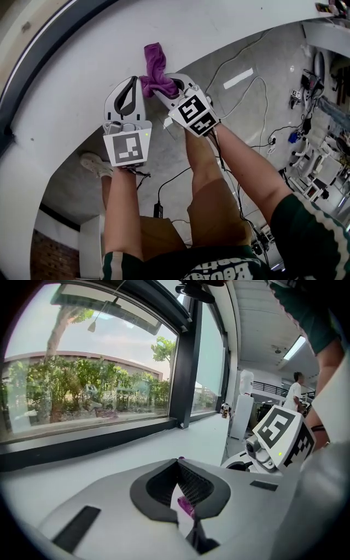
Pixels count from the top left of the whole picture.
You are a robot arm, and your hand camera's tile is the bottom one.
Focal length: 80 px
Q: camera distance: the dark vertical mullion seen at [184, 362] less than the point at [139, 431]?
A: No.
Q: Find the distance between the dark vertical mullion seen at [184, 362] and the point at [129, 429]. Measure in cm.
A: 44.0 cm.
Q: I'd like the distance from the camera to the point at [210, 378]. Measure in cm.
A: 107.0 cm.
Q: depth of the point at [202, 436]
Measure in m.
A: 0.422 m.
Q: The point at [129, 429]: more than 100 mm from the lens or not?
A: Yes.
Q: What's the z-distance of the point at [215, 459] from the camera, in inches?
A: 10.0 in.
